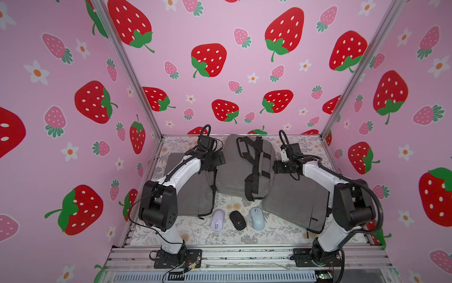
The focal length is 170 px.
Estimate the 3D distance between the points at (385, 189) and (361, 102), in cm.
45.6
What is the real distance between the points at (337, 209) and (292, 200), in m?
0.40
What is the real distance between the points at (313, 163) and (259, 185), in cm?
34.7
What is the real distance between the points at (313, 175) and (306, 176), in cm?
4.3
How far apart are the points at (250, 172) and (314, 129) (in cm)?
61.6
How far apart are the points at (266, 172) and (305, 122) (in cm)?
48.9
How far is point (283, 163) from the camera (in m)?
0.86
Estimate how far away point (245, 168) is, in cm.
99.3
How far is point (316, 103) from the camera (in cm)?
108.0
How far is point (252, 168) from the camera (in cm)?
99.1
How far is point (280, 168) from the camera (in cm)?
86.4
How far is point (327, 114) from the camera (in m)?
1.14
